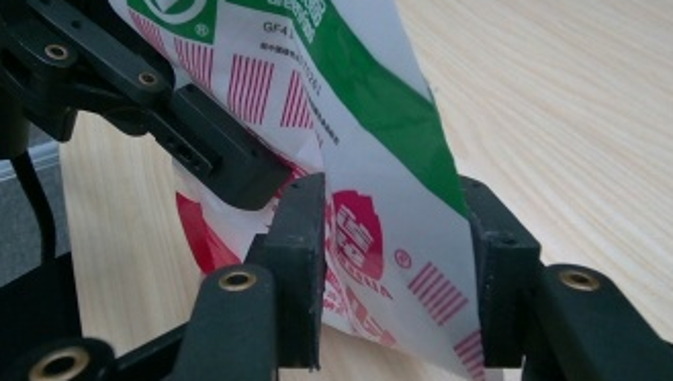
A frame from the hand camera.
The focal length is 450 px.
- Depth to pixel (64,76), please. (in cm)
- 11.2 centimeters
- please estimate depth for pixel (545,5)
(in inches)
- 16.4 inches
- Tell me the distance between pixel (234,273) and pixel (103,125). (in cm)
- 30.3 centimeters
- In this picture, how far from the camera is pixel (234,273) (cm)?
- 7.1 centimeters
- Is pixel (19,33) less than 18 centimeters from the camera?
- Yes
